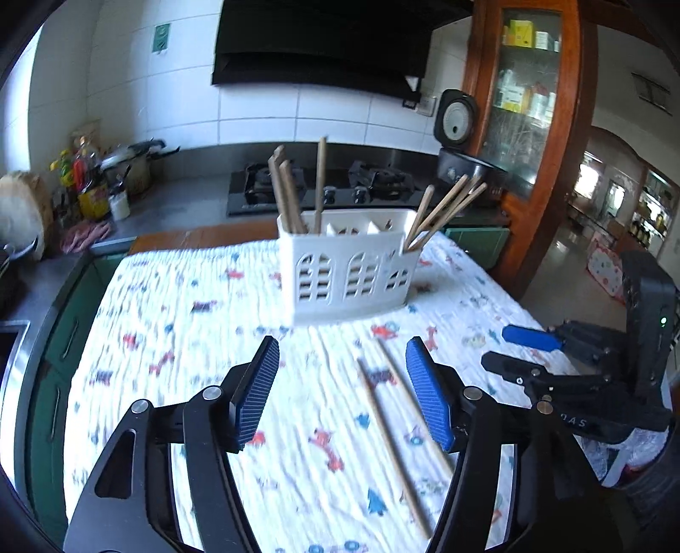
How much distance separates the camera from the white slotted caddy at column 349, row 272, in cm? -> 33 centimeters
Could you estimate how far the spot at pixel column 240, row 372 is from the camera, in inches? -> 3 inches
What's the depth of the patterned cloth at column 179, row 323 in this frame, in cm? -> 33 centimeters
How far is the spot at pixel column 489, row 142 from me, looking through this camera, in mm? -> 1077 millimeters
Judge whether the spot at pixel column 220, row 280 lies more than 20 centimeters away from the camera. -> yes
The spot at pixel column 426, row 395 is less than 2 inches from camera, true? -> no
